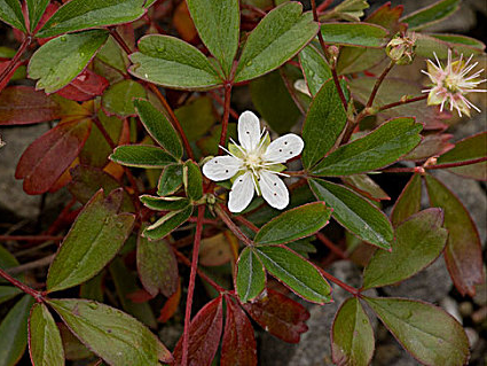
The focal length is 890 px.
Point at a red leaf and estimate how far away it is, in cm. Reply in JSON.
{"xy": [25, 107], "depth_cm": 11.8}
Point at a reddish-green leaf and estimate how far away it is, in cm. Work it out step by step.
Position in the image: (458, 239)
Endpoints: (429, 174), (473, 294)
Size in the image = √((473 - 429)² + (294 - 174)²) = 128 px
Physical size ≈ 1.8 cm
Distance from the camera = focal length · physical size / size in the image = 890 · 1.8 / 128 = 12.5 cm
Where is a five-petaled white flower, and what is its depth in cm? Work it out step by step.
Position in the image: (254, 164)
Endpoints: (229, 209), (285, 134)
Size in the image = √((285 - 229)² + (209 - 134)²) = 94 px
Physical size ≈ 1.1 cm
Distance from the camera = focal length · physical size / size in the image = 890 · 1.1 / 94 = 10.4 cm
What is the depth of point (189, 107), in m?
0.134
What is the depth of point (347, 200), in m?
0.108
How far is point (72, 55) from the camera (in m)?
0.107
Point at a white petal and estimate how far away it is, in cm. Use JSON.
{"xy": [241, 193], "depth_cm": 10.4}
